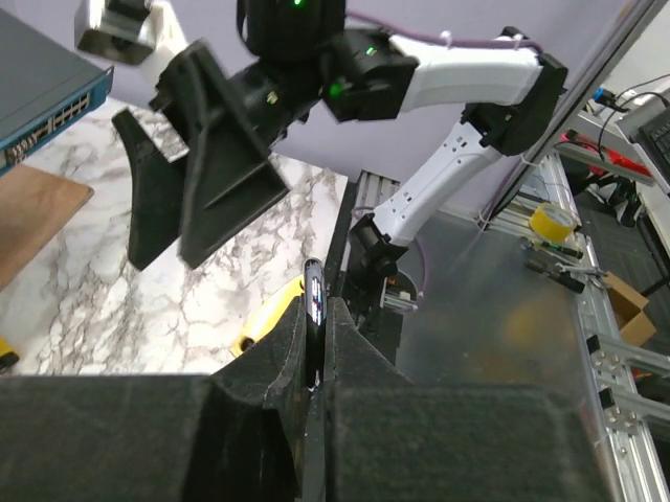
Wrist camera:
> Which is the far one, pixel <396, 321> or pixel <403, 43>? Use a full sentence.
When pixel <396, 321> and pixel <403, 43> are compared by camera distance, the farther is pixel <396, 321>.
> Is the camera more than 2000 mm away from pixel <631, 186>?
yes
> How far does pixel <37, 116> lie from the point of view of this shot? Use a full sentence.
Pixel <37, 116> has a depth from the camera of 419 mm.
